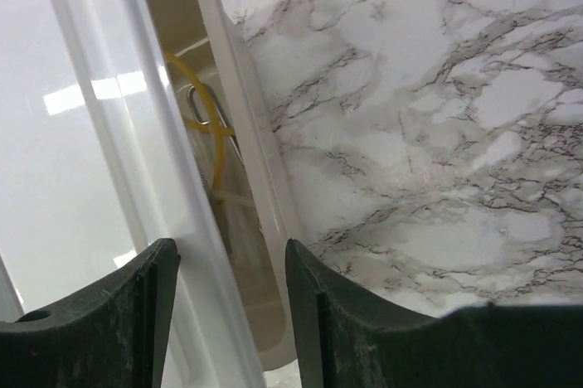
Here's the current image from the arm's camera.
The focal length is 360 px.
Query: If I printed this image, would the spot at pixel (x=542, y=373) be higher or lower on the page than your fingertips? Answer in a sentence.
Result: The spot at pixel (x=542, y=373) is lower in the image.
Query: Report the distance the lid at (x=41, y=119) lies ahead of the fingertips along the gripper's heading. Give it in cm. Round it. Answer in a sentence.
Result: Looking down the gripper's axis, the fingertips are behind the lid at (x=41, y=119) by 4cm.
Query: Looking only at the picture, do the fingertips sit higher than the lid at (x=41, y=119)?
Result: No.
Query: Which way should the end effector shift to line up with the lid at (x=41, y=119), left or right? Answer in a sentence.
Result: Horizontally, the lid at (x=41, y=119) is offset from the gripper to the left.
